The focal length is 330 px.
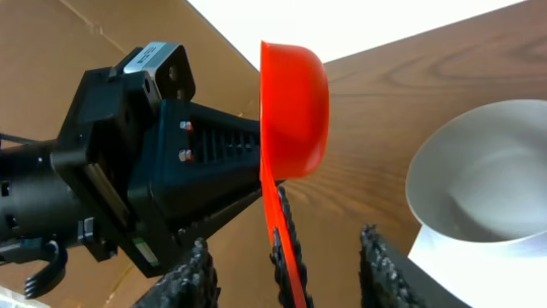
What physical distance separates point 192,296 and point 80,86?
11.6cm

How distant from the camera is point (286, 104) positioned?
11.1 centimetres

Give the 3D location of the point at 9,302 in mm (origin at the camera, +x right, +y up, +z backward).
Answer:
(-600, -338, -750)

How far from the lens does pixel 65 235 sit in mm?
150

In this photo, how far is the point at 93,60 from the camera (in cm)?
80.3

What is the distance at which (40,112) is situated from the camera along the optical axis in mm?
755

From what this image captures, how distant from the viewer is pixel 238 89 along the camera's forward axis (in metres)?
0.994

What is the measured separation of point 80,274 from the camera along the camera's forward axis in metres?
0.813

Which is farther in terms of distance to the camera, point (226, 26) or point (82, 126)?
point (226, 26)

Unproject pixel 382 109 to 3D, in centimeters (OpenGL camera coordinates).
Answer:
(16.8, 6.8, -50.3)

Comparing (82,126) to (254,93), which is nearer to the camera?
(82,126)

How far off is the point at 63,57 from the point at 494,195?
0.887 meters

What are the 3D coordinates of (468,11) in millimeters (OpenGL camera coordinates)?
(292, 213, -482)

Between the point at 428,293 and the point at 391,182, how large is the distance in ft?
1.153

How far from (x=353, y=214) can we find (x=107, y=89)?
33.1cm

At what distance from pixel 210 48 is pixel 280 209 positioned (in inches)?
36.57

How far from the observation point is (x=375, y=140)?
1.538ft

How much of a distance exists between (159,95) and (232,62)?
84.3cm

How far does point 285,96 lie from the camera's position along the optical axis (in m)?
0.111

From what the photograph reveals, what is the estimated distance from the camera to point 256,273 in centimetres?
47.3

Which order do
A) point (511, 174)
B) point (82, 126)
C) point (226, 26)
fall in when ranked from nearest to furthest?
point (82, 126), point (511, 174), point (226, 26)

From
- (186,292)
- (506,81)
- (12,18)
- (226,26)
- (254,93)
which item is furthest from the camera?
(254,93)

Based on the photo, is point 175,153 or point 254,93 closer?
point 175,153
